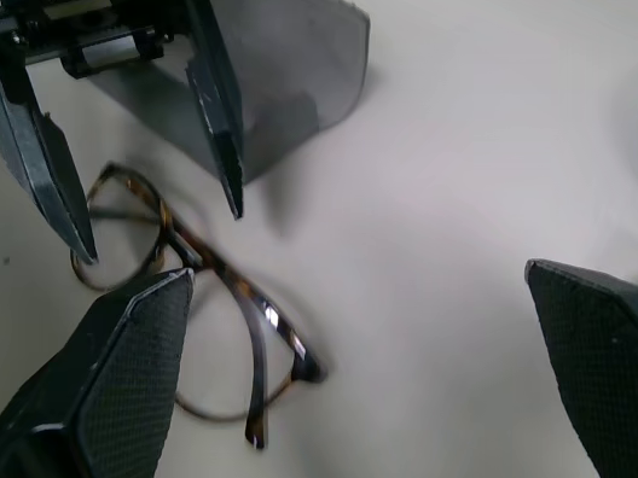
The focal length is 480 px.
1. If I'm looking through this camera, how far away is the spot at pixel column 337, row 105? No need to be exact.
10 inches
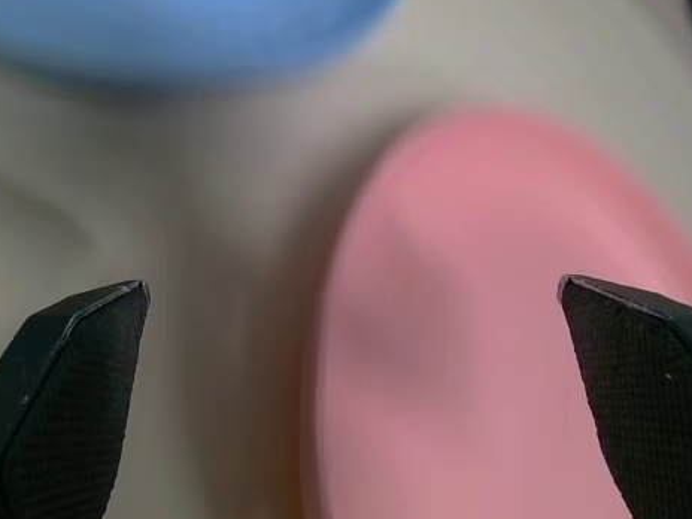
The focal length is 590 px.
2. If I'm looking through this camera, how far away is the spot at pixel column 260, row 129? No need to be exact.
6 inches
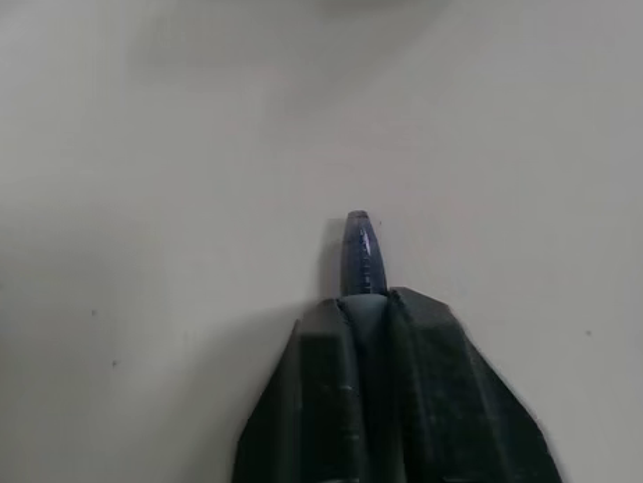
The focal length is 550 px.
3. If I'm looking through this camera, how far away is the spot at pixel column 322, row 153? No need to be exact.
5 inches
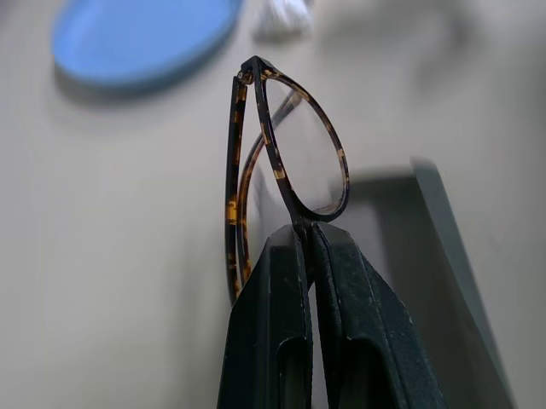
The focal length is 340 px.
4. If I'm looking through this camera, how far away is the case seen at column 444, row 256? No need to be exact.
7 inches
